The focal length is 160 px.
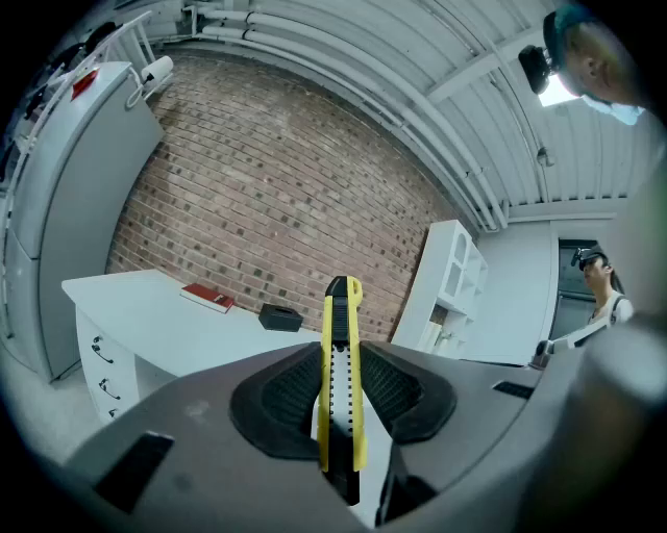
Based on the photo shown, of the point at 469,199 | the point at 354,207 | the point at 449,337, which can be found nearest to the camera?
the point at 354,207

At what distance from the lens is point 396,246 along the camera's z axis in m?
1.213

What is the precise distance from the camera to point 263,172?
2.622ft

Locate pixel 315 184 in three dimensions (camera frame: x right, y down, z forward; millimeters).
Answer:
(-130, -517, 929)

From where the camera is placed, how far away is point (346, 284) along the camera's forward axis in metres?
0.151

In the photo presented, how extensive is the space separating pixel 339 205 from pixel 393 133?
3.276ft

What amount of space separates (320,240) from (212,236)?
629 mm

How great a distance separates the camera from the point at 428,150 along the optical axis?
1.198m

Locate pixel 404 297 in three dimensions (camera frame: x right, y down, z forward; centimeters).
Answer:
(59.9, 27.2, 128.6)

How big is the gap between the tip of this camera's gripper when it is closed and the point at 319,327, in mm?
963

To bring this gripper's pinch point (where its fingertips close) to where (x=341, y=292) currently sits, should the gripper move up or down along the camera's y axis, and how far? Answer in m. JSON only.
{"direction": "up", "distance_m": 0.029}

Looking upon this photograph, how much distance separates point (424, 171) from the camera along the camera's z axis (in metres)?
1.341

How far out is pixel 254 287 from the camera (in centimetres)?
83.3

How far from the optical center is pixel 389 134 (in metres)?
1.146

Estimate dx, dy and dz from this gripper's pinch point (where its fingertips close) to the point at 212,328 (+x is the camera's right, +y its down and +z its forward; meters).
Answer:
(-0.473, 0.183, 0.370)

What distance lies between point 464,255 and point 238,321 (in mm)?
1673

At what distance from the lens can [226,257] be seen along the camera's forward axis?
762 mm

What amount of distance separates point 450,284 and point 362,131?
1463mm

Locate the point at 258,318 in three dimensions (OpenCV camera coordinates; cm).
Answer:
(-40.9, 27.9, 76.7)

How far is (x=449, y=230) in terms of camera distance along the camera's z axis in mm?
1098

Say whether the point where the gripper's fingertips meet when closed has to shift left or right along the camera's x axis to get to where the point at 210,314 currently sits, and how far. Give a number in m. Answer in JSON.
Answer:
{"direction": "left", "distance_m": 0.551}

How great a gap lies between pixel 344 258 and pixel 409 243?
0.631 meters

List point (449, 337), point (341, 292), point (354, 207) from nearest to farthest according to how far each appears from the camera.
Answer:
point (341, 292) → point (354, 207) → point (449, 337)

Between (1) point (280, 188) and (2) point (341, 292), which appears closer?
(2) point (341, 292)

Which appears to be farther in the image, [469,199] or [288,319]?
[469,199]

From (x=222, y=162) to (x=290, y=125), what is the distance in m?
0.508

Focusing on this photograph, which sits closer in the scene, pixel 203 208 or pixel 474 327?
pixel 203 208
